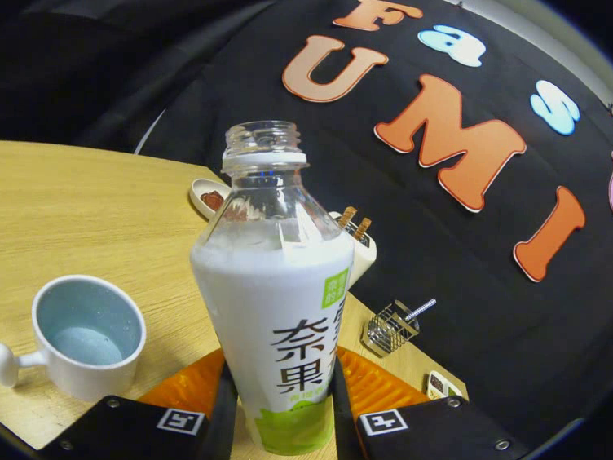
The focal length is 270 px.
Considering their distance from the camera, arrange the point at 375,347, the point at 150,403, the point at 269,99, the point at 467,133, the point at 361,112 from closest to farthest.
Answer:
the point at 150,403 → the point at 375,347 → the point at 467,133 → the point at 361,112 → the point at 269,99

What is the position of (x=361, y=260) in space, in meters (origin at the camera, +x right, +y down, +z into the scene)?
(0.082, 0.051, 0.388)

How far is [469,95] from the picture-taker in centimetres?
48.9

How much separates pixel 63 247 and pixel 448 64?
2.966 feet

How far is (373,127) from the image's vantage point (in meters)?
0.583

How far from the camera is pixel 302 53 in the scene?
63.7cm

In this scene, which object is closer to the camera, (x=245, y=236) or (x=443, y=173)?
(x=245, y=236)

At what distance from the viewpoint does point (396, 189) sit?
573 mm

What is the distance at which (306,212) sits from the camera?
8.5 centimetres

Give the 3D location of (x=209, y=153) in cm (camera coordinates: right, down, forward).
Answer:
(-30.3, -27.9, 77.3)

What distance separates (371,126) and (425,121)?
0.133 m

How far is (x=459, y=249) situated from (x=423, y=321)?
0.712ft

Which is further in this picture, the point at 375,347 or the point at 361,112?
the point at 361,112

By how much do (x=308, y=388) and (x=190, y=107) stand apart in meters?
0.966

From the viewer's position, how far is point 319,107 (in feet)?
2.070

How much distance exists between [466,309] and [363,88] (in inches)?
26.48

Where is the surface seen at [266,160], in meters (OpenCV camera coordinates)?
(-0.013, -0.026, 0.084)

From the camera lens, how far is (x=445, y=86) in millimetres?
507

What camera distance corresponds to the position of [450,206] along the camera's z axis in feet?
1.748

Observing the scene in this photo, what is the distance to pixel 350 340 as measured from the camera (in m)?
0.435

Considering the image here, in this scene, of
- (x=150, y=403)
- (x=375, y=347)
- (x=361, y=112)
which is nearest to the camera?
(x=150, y=403)

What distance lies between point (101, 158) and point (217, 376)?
1.713ft
